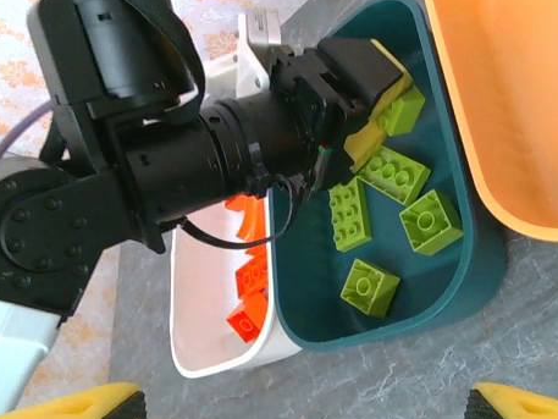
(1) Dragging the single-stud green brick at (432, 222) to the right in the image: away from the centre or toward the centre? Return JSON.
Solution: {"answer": "away from the centre"}
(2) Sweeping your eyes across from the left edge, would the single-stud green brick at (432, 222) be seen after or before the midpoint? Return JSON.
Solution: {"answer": "after"}
